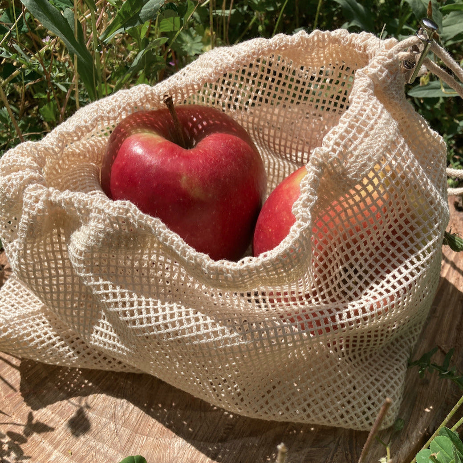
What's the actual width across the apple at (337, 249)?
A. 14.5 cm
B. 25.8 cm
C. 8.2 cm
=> C.
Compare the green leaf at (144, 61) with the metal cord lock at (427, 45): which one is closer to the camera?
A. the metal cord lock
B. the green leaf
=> A.
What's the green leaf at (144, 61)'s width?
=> 1.3 cm
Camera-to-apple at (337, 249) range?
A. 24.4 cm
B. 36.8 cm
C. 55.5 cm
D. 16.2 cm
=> B.
